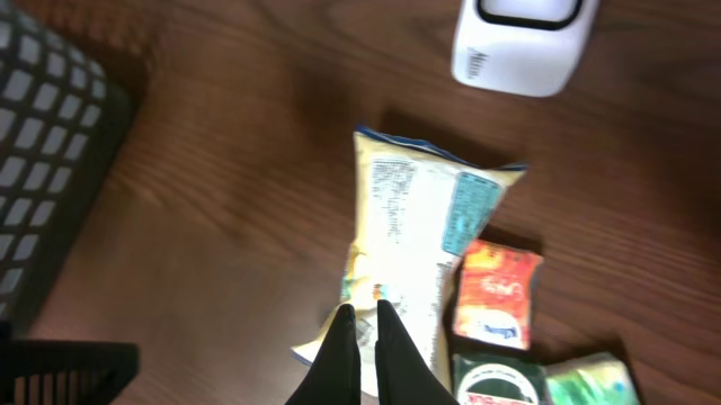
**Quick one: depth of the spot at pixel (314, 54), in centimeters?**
37.1 centimeters.

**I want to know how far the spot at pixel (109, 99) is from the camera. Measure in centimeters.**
37.5 centimeters.

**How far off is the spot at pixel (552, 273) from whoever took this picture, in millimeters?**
290 millimeters.

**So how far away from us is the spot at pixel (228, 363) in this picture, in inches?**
13.4 inches.

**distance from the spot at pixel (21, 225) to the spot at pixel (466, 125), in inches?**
16.5 inches.

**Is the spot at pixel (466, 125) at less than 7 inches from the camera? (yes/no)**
No.

